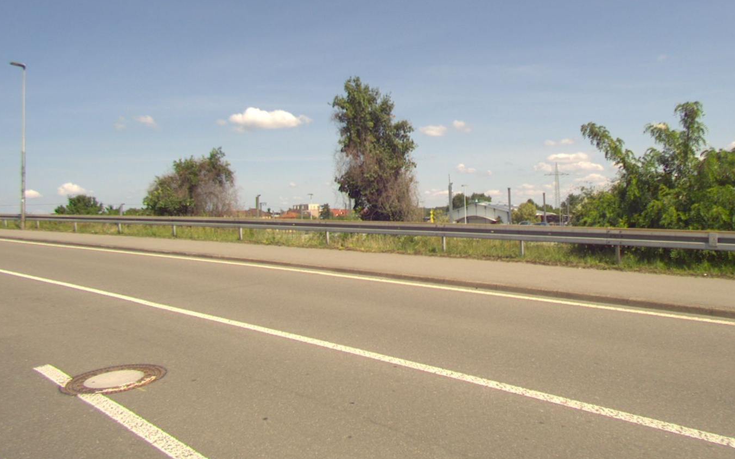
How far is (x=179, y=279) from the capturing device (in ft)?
35.0

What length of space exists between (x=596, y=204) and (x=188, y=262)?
9.65 metres

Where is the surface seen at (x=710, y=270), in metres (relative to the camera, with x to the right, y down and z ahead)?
(5.69, 0.68, 8.59)

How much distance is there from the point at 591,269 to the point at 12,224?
31949 mm

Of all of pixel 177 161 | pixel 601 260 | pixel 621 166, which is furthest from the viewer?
pixel 177 161

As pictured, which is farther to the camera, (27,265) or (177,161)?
(177,161)

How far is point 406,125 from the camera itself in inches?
684

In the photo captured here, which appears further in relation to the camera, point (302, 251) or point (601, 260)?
point (302, 251)

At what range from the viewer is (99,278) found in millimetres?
10943

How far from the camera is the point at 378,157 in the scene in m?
17.3

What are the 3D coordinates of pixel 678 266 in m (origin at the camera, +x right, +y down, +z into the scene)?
(5.41, 0.64, 9.05)

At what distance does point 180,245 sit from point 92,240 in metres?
5.19

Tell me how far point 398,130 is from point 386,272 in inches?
336

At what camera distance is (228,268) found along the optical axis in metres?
12.3

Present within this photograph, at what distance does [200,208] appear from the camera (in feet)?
86.4

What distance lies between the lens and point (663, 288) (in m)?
7.61

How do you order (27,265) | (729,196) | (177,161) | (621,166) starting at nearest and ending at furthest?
(729,196)
(621,166)
(27,265)
(177,161)

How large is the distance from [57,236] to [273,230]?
13.2 m

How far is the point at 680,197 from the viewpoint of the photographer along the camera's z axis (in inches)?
387

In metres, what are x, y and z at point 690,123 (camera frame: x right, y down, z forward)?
(5.92, -1.88, 9.36)

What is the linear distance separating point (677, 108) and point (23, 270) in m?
13.9

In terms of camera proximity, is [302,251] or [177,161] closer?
[302,251]

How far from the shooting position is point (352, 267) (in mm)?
10694
